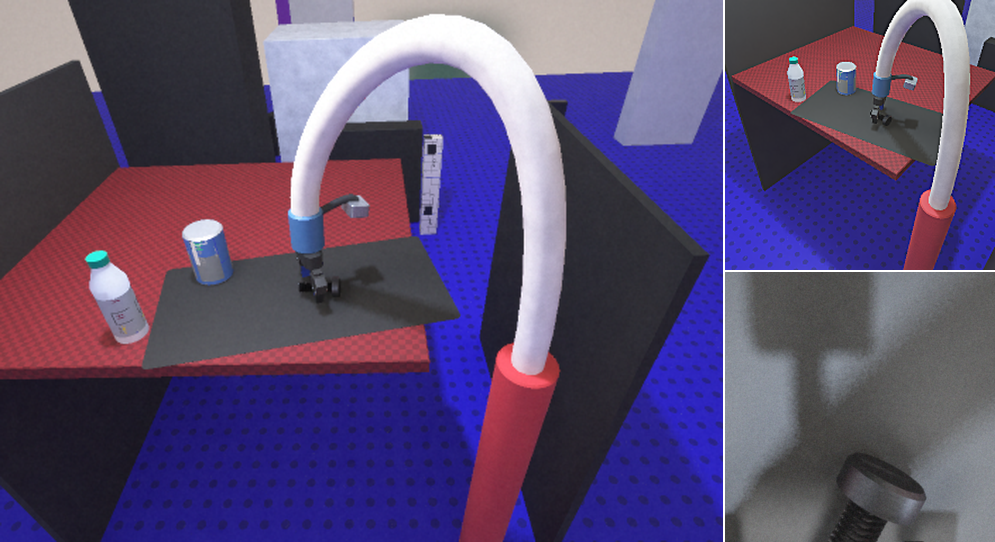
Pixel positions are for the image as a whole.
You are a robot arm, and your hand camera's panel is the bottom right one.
The camera sees the bolt at (859, 529) at a depth of 12.9 centimeters.
Relative to the camera, the spot at pixel (757, 382) sits at a depth of 13.9 centimeters.
The camera sees the spot at pixel (915, 365) at a depth of 14.9 centimeters.
In camera coordinates, the spot at pixel (850, 394) has a depth of 14.7 centimeters.
From the viewpoint of this photo, the spot at pixel (777, 401) is 14.2 centimeters away.
The scene depth at the spot at pixel (793, 488) is 15.0 centimeters.
